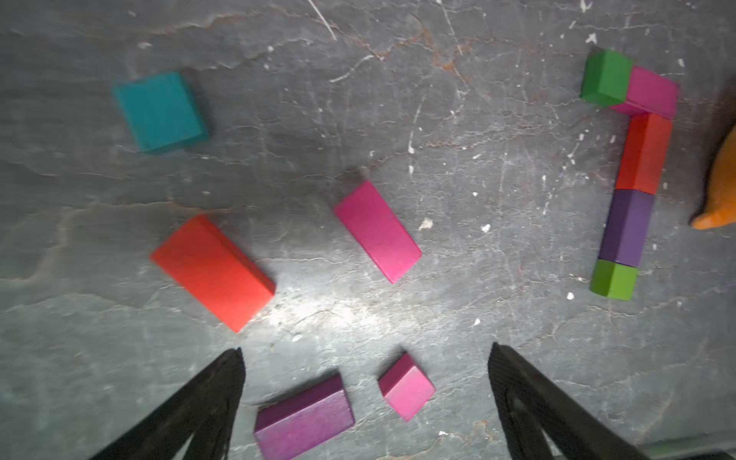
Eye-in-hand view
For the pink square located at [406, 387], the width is 3 cm.
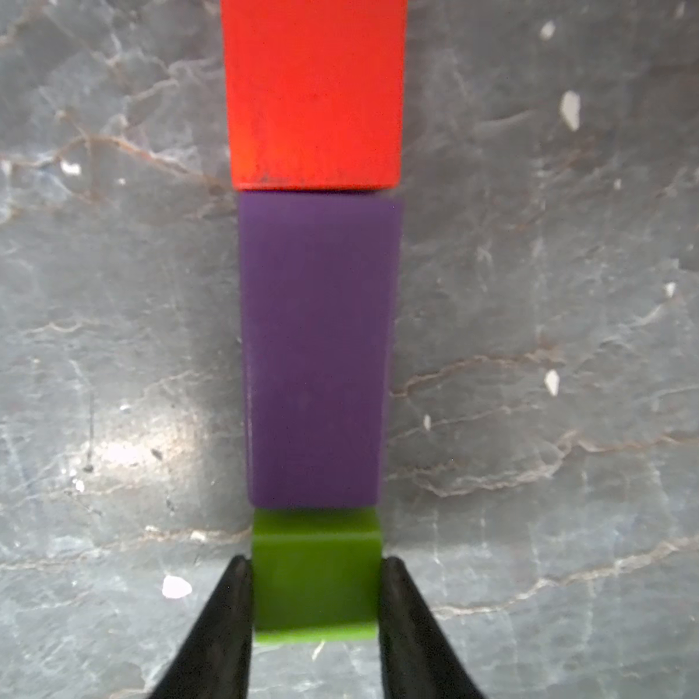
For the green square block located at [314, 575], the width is 3 cm.
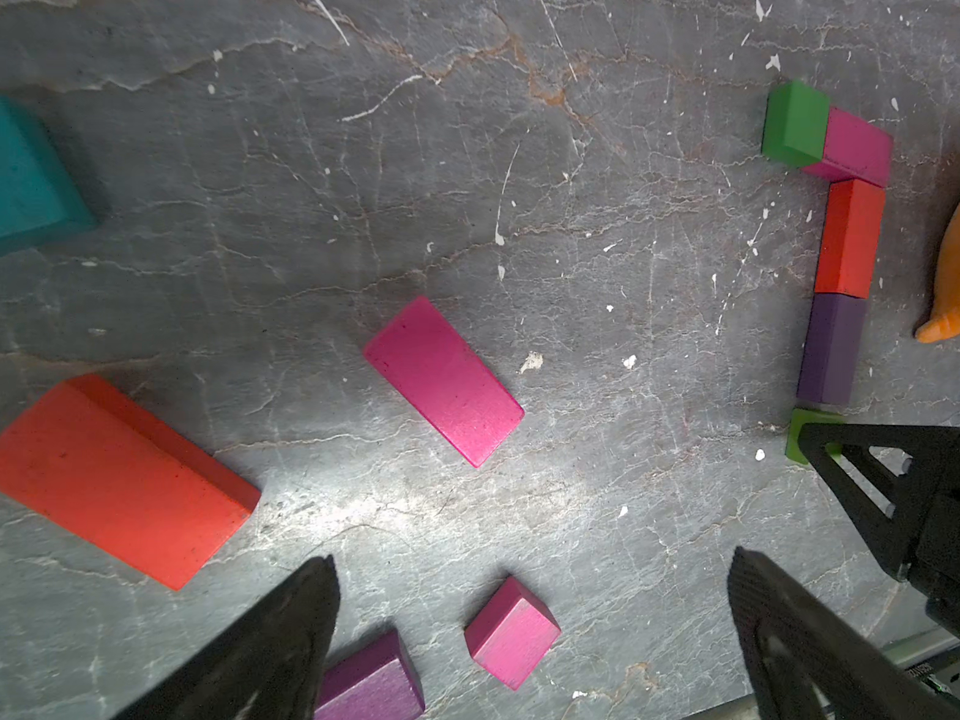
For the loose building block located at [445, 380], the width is 3 cm.
